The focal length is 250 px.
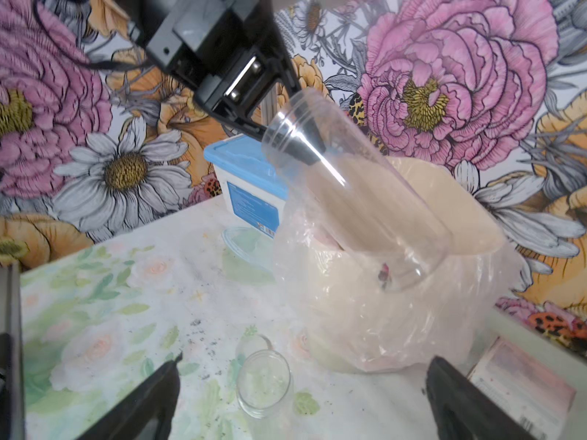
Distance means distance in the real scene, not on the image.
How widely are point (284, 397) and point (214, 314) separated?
7.79 inches

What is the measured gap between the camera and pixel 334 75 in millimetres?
615

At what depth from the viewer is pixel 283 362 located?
0.401 metres

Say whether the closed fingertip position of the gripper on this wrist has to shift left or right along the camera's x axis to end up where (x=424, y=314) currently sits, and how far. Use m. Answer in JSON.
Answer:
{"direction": "right", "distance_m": 0.116}

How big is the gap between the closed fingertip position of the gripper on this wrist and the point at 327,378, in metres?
0.346

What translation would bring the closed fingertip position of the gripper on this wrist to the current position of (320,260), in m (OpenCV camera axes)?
(0.021, -0.020, 0.130)

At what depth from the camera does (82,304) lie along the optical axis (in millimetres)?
499

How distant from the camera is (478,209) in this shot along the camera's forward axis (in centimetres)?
27.3

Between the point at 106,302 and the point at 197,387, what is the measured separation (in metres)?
0.271

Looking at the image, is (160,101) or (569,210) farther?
(160,101)

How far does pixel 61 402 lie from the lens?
0.369m

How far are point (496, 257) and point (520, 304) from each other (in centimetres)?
39.1

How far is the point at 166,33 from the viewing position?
0.442ft

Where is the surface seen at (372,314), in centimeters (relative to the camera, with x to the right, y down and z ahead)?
(7.6, 8.5, 23.0)

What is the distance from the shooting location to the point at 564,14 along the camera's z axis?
1.051ft

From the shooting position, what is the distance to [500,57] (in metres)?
0.379

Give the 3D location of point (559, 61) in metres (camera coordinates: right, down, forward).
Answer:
(0.368, -0.204, 0.336)

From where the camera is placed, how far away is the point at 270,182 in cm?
49.3

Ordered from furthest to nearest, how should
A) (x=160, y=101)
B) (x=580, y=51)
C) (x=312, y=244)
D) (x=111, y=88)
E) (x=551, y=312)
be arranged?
1. (x=160, y=101)
2. (x=111, y=88)
3. (x=551, y=312)
4. (x=580, y=51)
5. (x=312, y=244)

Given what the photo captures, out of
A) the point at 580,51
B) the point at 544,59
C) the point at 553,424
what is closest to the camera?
the point at 553,424

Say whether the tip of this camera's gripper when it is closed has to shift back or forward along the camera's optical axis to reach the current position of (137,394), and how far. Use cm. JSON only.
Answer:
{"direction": "back", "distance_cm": 1.9}

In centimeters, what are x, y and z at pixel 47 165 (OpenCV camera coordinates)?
(-50.8, -10.5, 53.2)

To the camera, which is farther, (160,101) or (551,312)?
(160,101)

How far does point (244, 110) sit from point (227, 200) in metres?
0.525

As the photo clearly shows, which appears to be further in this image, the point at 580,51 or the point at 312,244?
the point at 580,51

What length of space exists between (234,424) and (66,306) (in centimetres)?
41.2

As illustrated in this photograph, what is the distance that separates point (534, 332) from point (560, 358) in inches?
1.90
